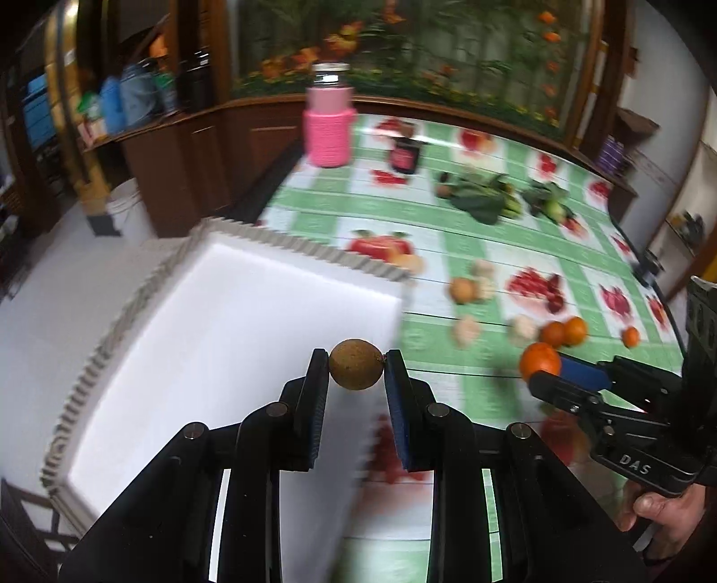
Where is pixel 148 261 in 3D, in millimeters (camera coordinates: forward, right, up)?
(1290, -1225, 185)

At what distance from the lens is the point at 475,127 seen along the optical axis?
1.009 meters

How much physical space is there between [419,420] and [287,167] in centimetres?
46.2

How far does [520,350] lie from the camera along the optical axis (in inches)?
9.50

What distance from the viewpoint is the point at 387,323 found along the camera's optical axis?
0.811 ft

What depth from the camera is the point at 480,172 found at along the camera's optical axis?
0.507 meters

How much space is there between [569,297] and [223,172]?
153.5 centimetres

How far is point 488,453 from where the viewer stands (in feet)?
0.211

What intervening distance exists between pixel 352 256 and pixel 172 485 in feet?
0.753

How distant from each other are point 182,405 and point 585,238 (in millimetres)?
663

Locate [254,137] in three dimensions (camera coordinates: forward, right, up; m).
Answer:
(1.141, -0.497, 0.763)

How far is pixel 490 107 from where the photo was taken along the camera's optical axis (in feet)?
3.315

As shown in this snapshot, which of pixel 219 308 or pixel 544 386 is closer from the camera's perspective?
pixel 544 386

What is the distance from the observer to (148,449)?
0.142m

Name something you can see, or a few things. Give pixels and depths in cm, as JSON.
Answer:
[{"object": "white tray", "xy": [215, 350], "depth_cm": 20.9}, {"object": "small brown round fruit", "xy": [356, 364], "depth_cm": 11.9}]

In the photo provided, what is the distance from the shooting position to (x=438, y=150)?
0.527 metres

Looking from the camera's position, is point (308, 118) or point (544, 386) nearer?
point (544, 386)

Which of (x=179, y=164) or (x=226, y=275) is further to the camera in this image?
(x=179, y=164)
